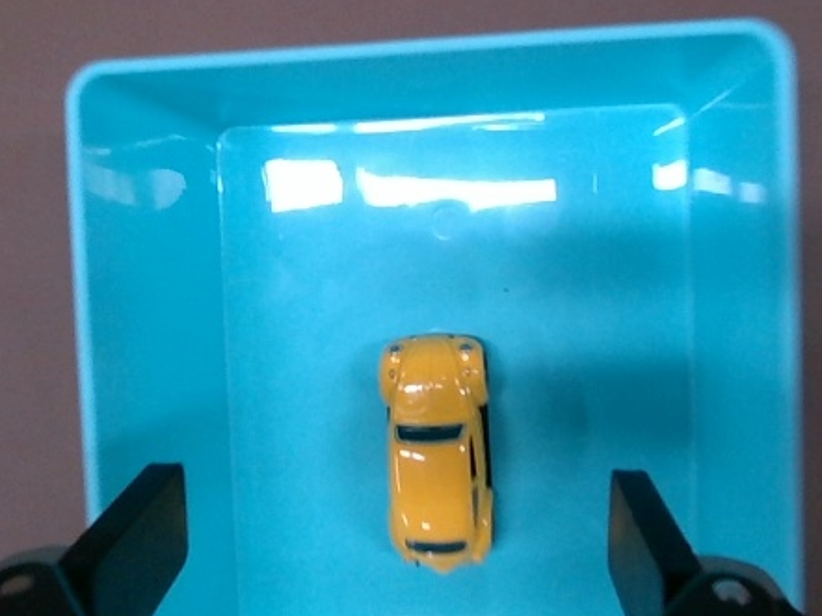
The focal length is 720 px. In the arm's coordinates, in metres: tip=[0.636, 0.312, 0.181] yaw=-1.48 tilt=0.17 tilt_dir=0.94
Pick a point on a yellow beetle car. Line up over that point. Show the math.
Yellow beetle car: pixel (432, 374)
Where the gripper would land: (466, 387)
Offset right in the image ~ -0.015 m
Offset up in the image ~ 0.005 m
Image right, in the arm's axes = (cos(yaw), sin(yaw)) = (cos(-1.48), sin(-1.48)) = (0.091, -0.996)
Image up, in the arm's axes = (-sin(yaw), cos(yaw)) = (0.996, 0.091)
Move = offset right * image right + offset up * image up = -0.015 * (0.091, -0.996) + 0.005 * (0.996, 0.091) = (0.004, 0.015) m
Target = tip + move = (0.636, 0.312) + (0.004, 0.015) = (0.640, 0.327) m
Length of the move = sqrt(0.004**2 + 0.015**2) = 0.016 m
Lined up already (within 0.02 m)? 0.016 < 0.02, so yes
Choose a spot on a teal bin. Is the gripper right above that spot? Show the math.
Teal bin: pixel (573, 198)
Where the gripper would land: (466, 387)
Offset right in the image ~ 0.050 m
Offset up in the image ~ 0.084 m
Image right, in the arm's axes = (cos(yaw), sin(yaw)) = (cos(-1.48), sin(-1.48)) = (0.091, -0.996)
Image up, in the arm's axes = (-sin(yaw), cos(yaw)) = (0.996, 0.091)
Move = offset right * image right + offset up * image up = 0.050 * (0.091, -0.996) + 0.084 * (0.996, 0.091) = (0.088, -0.042) m
Target = tip + move = (0.636, 0.312) + (0.088, -0.042) = (0.724, 0.270) m
Length of the move = sqrt(0.088**2 + (-0.042)**2) = 0.098 m
Lined up (within 0.02 m)? 0.098 >= 0.02, so no
